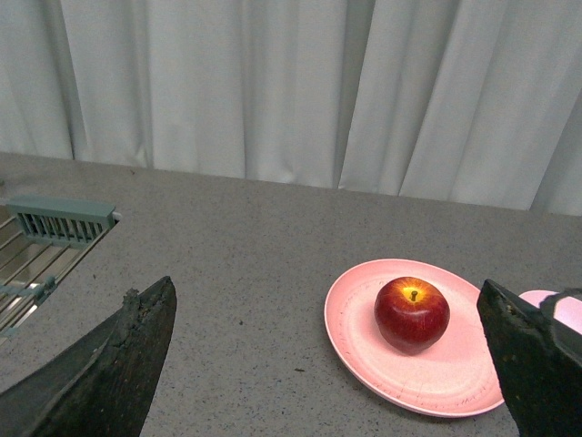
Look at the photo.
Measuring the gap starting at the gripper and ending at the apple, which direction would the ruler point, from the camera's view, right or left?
right
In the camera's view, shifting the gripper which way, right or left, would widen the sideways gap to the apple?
left
